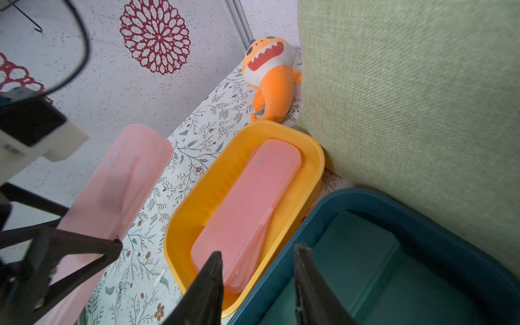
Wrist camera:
Can you confirm the pink pencil case at [233, 233] lies to the right of the end effector? (yes/no) Answer: No
With respect to the gripper, is the yellow tub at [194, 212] located on the left or on the right? Answer: Left
What's the along-axis gap between the gripper tips and the yellow tub? Answer: Around 7 inches
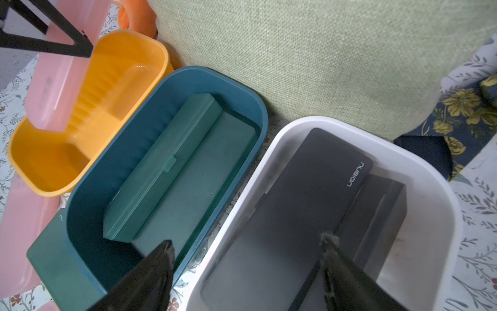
Can you confirm the pink case at [59, 73] lies to the right of the end effector? (yes/no) Answer: No
With respect to the gripper, is the white tub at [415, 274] located on the left or on the right? Answer: Right
What's the along-axis gap between the gripper tips and the pink case at [59, 73]? Answer: Around 6 inches
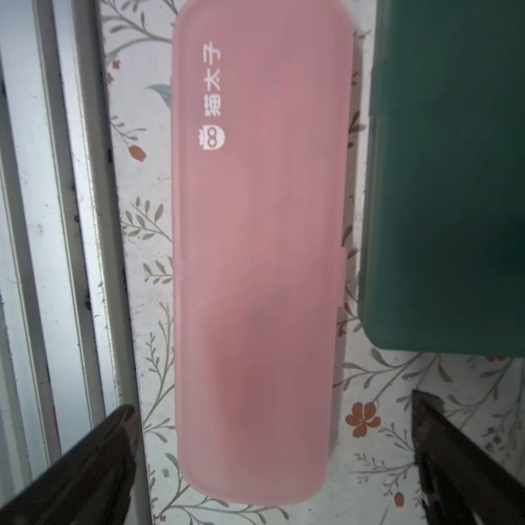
What's the along-axis gap between the gripper tips and the pink case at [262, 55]? Answer: Around 3 inches
